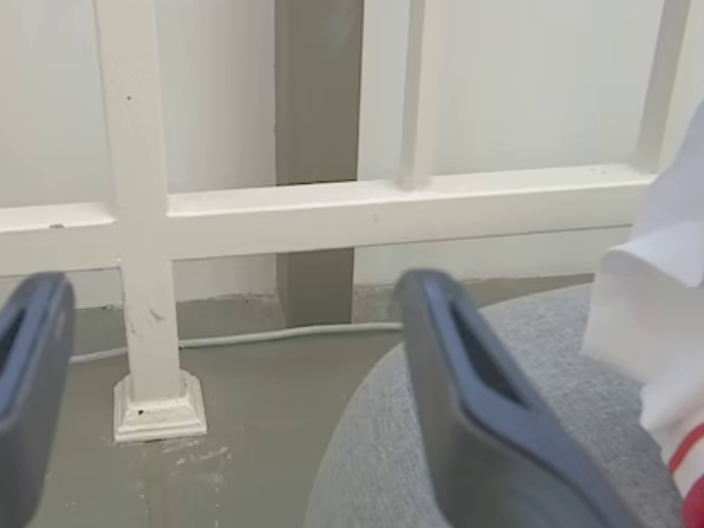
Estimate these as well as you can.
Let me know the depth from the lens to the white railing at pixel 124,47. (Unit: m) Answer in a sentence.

The estimated depth of the white railing at pixel 124,47 from the camera is 0.516 meters.

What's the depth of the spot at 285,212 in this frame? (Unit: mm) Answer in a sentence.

The distance between the lens and the spot at 285,212 is 597 millimeters.

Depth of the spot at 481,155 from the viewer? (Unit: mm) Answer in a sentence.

Along the camera's viewing axis, the spot at 481,155 is 907 millimeters out.

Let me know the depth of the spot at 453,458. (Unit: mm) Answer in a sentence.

The spot at 453,458 has a depth from the camera of 92 millimeters.

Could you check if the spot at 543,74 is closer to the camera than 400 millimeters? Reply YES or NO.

NO

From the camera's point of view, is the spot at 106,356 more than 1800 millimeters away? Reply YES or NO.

NO

